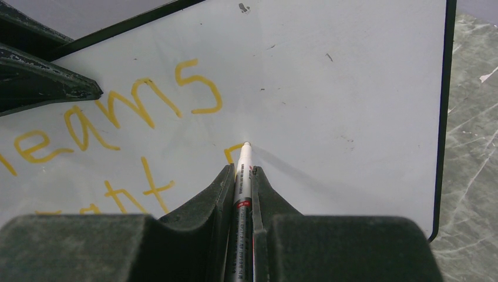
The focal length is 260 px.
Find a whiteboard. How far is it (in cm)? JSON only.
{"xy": [305, 77], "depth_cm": 16.9}
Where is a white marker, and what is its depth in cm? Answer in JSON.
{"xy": [237, 269], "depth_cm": 8.1}
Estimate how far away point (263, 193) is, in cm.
10.2
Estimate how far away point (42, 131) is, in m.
0.182
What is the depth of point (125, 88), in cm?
16.8
